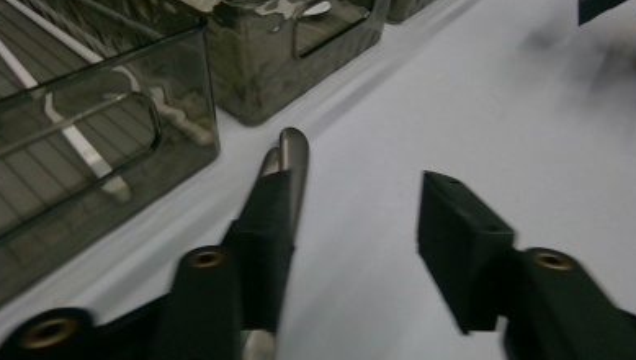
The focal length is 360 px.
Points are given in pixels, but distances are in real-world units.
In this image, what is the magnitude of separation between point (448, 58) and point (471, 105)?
2.23 inches

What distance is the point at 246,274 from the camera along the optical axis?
0.250 feet

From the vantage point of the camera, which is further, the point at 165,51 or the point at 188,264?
the point at 165,51

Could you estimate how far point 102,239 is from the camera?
0.537 ft

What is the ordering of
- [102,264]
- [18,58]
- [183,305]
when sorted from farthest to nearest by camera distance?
[18,58], [102,264], [183,305]

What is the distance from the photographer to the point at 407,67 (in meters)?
0.27

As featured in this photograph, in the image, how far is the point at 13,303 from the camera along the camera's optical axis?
0.14 m

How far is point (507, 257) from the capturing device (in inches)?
2.81

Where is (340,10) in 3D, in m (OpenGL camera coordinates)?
(0.018, 0.134, -0.278)

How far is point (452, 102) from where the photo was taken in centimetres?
24.8

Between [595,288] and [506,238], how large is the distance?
16 millimetres

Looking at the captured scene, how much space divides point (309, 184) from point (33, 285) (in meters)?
0.13

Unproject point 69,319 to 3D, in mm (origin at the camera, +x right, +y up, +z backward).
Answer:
(-40, -23, -58)

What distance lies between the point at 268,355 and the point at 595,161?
233 millimetres

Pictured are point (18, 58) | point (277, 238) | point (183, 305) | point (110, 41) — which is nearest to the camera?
point (183, 305)

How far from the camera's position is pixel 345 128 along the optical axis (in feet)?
0.73

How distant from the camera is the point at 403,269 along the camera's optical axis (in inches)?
6.61

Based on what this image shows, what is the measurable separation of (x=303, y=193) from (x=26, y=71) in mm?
196

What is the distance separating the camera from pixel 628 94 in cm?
27.6

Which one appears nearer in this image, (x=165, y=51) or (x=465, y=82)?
(x=165, y=51)

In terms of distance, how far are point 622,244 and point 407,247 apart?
0.398 feet

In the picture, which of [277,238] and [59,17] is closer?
[277,238]

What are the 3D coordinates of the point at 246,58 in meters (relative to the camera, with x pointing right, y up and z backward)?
(-0.036, 0.062, -0.179)
